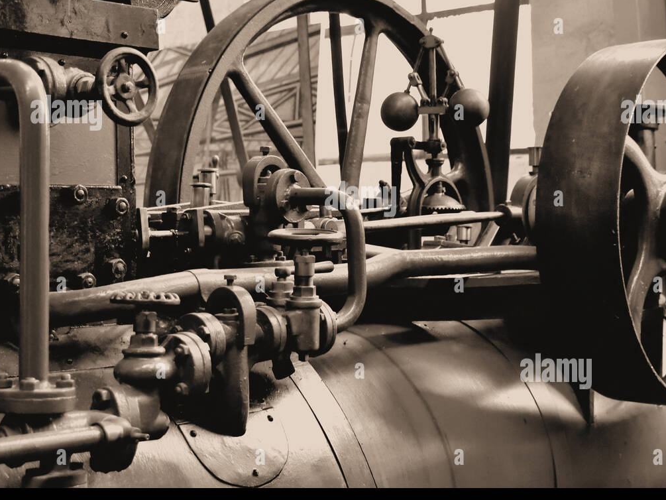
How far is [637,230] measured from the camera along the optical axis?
2.24 metres

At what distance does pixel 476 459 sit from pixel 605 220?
0.65 metres

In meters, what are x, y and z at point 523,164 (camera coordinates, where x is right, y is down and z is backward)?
(1.61, -0.72, -7.71)

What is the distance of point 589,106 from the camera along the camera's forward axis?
2.13 metres

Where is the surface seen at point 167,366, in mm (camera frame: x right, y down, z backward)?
(-248, 175, -1402)

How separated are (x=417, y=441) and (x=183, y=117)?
1062mm

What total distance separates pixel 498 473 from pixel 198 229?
3.18 ft

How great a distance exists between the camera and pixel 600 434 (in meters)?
2.54

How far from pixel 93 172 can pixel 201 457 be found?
0.55 meters

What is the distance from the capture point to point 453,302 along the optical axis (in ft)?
7.84

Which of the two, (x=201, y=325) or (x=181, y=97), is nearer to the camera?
(x=201, y=325)

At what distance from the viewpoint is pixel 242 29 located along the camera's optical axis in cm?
251

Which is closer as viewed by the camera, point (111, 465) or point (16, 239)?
point (111, 465)

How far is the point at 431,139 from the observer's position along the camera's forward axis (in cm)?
291

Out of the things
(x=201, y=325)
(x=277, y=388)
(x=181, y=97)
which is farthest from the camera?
(x=181, y=97)

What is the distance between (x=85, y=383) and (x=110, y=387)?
253 mm

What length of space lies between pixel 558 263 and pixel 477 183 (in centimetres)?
119

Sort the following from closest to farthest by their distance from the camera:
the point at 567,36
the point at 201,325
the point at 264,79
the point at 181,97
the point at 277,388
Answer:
the point at 201,325, the point at 277,388, the point at 181,97, the point at 567,36, the point at 264,79

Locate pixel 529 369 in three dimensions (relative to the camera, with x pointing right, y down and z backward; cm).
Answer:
(54, 33, -251)

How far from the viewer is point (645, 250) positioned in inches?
87.4

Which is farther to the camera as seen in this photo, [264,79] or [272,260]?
[264,79]

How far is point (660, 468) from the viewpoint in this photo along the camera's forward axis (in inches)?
107

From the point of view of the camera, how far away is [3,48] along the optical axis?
1550 millimetres
